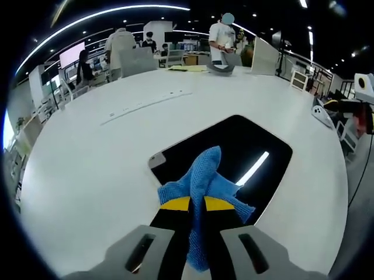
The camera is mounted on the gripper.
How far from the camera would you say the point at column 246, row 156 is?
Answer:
0.179 m
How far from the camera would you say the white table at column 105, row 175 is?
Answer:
0.150 m
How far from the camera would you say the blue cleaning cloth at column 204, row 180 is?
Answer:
0.124 m
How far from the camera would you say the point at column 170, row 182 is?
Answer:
0.122 m
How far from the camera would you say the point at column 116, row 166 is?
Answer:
0.164 m
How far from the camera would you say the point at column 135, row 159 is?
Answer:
0.176 m
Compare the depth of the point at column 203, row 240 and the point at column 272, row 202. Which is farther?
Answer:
the point at column 272, row 202
